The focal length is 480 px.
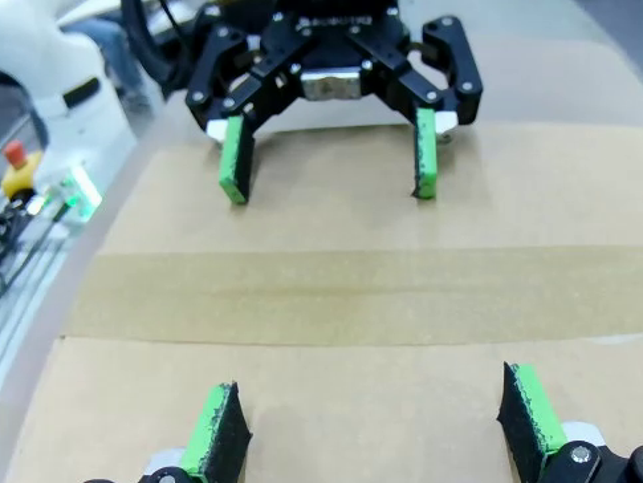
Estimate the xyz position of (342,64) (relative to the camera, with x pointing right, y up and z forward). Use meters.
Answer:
(0.010, 0.091, 0.239)

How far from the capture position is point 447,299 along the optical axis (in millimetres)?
170

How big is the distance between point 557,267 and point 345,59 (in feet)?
0.483

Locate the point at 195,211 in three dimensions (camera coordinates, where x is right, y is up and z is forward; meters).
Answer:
(-0.060, 0.015, 0.226)

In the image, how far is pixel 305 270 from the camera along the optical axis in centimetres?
18.9

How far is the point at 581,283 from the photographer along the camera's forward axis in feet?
0.540

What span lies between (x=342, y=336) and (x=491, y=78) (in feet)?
1.515

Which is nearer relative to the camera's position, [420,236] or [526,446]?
[526,446]

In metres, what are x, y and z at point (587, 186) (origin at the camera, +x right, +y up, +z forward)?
(0.124, 0.028, 0.202)

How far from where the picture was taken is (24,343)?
0.335m

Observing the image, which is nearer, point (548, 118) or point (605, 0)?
point (548, 118)

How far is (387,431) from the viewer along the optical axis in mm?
137

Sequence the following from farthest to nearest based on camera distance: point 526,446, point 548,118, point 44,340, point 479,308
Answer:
point 548,118
point 44,340
point 479,308
point 526,446

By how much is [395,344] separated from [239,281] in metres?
0.068

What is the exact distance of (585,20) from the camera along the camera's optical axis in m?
2.773

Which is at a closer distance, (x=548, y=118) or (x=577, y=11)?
(x=548, y=118)

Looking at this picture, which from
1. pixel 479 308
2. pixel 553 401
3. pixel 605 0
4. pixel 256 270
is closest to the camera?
pixel 553 401

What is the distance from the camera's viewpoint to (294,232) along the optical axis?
0.205 meters

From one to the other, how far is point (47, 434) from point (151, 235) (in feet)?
0.337

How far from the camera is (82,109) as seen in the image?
21.77 inches

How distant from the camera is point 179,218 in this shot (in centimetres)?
22.4

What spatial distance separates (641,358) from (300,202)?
0.510 ft

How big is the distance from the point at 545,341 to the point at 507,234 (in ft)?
0.174
